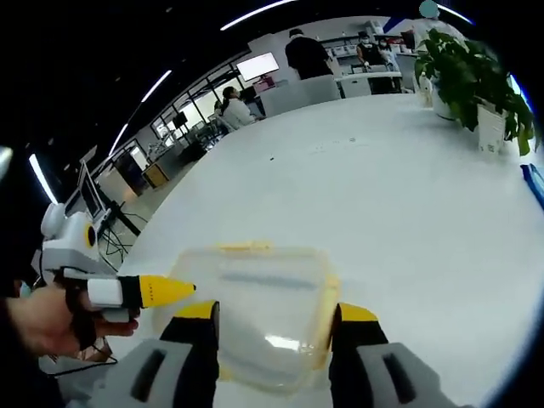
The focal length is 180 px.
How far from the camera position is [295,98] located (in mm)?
816

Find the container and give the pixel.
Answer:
[255, 306]

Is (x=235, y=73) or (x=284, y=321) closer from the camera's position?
(x=284, y=321)

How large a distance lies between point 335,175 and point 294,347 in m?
0.273

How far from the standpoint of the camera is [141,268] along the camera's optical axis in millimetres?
363

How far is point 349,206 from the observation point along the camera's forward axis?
9.43 inches

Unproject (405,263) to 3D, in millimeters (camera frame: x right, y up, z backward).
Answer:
(142, -50, -150)

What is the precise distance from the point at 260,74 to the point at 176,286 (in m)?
2.958

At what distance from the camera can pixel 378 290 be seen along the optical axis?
14.6cm

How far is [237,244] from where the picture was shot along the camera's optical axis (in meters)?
0.280

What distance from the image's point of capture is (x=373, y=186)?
24.5 cm

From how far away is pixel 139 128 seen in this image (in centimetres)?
389.3

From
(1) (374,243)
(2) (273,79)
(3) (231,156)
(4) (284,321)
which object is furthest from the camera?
(2) (273,79)

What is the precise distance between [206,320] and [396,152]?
1.264 feet

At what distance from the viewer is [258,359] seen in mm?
124

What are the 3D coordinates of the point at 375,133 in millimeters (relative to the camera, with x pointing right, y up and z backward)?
(250, 203, -352)

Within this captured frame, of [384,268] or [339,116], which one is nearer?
[384,268]

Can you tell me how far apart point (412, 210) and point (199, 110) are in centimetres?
531.5
